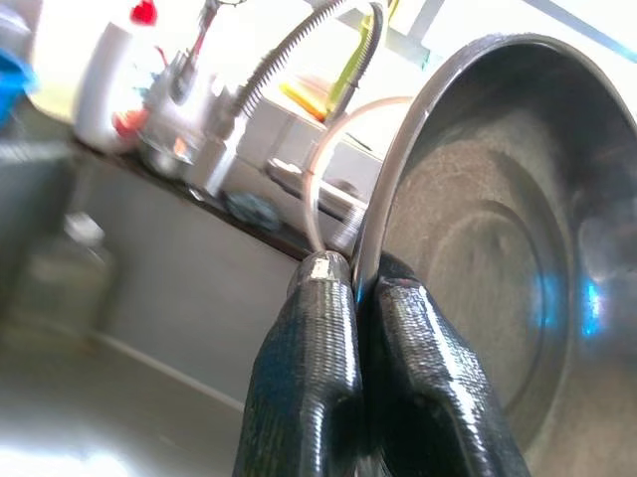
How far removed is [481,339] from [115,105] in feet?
1.387

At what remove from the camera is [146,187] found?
0.446 metres

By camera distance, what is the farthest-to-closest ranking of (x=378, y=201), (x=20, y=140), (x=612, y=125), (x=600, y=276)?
(x=20, y=140) → (x=600, y=276) → (x=612, y=125) → (x=378, y=201)

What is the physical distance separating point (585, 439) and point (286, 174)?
35.0cm

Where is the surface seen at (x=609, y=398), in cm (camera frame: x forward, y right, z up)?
(17.0, 12.5, -7.1)

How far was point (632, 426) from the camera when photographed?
16.4 cm

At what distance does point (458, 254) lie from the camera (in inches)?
5.77

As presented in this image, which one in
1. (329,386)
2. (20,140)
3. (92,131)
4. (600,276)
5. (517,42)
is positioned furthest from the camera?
(92,131)

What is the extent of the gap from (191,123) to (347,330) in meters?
0.458

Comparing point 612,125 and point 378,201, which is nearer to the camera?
point 378,201

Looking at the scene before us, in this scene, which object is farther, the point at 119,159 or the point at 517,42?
the point at 119,159

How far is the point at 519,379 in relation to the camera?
164mm

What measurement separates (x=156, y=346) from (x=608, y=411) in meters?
0.471

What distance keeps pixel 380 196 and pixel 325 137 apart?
35.2cm

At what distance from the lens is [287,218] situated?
46.4 cm

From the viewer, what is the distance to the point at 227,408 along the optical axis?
1.626 ft

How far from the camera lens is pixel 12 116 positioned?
1.280ft

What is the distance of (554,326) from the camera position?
17.6 centimetres

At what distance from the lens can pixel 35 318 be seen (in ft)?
1.388

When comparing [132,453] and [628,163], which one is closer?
[628,163]

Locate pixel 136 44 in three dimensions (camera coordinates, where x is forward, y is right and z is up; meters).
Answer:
(0.402, -0.190, 0.197)

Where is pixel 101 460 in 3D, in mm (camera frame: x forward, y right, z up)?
(376, -212, -216)

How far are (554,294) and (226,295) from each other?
0.370 metres
